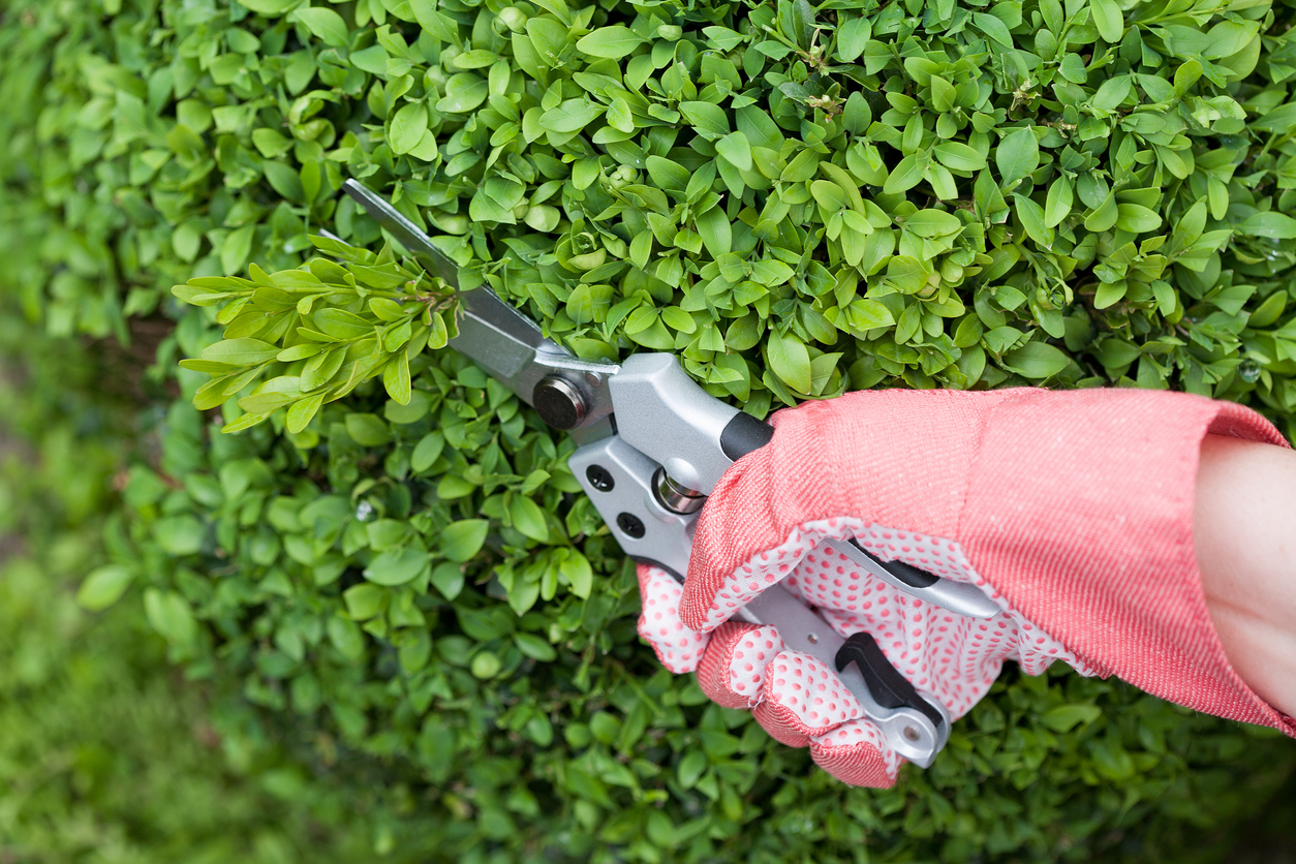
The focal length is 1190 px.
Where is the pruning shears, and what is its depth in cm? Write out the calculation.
Location: (675, 481)
Edge pixels: (343, 185), (945, 714)
Size in pixels = √((945 - 343)² + (714 - 185)²) = 801 px
Actual size ≈ 21.8 cm
Depth = focal length · actual size / size in pixels = 1190 · 21.8 / 801 = 32.4 cm
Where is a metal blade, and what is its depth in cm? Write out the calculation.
Location: (495, 322)
Edge pixels: (342, 185), (604, 424)
Size in pixels = √((604 - 342)² + (424 - 185)²) = 355 px
Actual size ≈ 9.8 cm
Depth = focal length · actual size / size in pixels = 1190 · 9.8 / 355 = 32.9 cm
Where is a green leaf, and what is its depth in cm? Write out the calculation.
Location: (240, 351)
Edge pixels: (203, 352), (277, 351)
Size in pixels = √((277 - 203)² + (352 - 351)²) = 74 px
Actual size ≈ 1.8 cm
Depth = focal length · actual size / size in pixels = 1190 · 1.8 / 74 = 28.9 cm
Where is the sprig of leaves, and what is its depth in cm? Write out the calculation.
Location: (316, 331)
Edge pixels: (182, 364), (457, 300)
Size in pixels = √((457 - 182)² + (364 - 300)²) = 282 px
Actual size ≈ 7.1 cm
Depth = focal length · actual size / size in pixels = 1190 · 7.1 / 282 = 30.0 cm
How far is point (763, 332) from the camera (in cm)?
31.6
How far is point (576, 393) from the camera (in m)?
0.320
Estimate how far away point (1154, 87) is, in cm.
30.0
